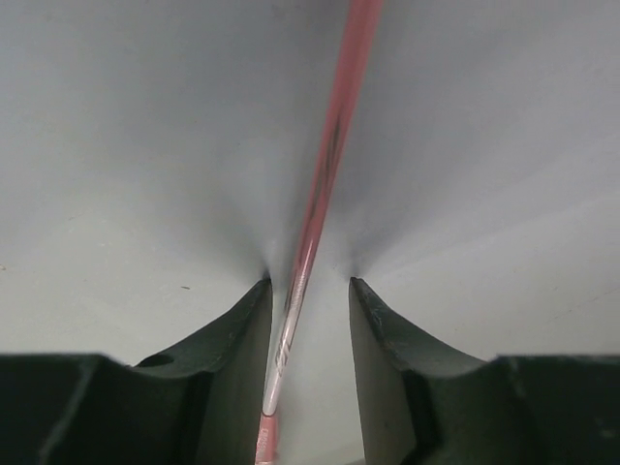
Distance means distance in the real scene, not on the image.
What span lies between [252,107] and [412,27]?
4.4 cm

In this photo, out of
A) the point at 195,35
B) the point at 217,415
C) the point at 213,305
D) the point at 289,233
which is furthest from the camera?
the point at 213,305

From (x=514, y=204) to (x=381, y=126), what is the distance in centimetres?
6.2

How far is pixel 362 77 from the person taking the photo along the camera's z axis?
0.320ft

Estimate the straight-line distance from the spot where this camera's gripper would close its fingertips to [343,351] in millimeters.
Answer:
55

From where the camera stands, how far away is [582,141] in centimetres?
11.8

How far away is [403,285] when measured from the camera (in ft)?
0.512

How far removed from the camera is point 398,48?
9.3 centimetres

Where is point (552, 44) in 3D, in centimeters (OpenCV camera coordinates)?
(6.2, -5.0, 9.7)

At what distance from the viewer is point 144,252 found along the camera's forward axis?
129 millimetres

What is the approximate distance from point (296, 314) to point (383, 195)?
65mm

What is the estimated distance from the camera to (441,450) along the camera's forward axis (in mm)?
52

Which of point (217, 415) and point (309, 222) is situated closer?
point (217, 415)

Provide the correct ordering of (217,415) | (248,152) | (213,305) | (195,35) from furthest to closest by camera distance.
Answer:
(213,305) → (248,152) → (195,35) → (217,415)

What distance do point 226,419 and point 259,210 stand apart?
0.065 meters

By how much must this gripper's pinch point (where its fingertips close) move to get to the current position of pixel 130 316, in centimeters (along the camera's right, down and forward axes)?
(-7.1, 1.4, 0.0)

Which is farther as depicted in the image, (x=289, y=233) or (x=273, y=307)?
(x=273, y=307)

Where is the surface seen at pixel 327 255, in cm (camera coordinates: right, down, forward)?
(0.6, 0.7, 13.9)

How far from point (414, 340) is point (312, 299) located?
0.072 metres

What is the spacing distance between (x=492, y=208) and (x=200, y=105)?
0.337 feet

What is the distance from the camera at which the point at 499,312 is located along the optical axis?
0.585 ft

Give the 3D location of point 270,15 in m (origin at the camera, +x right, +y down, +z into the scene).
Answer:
(-0.010, -0.051, 0.086)

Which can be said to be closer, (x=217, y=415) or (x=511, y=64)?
(x=217, y=415)

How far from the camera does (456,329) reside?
0.184 metres

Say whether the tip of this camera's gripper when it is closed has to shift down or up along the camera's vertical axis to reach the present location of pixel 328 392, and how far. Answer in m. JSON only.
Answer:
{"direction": "down", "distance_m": 0.070}

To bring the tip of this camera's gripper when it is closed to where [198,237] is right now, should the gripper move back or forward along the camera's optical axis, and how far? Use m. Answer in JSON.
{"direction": "back", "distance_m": 0.022}

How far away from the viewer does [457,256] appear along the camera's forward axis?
5.82 inches
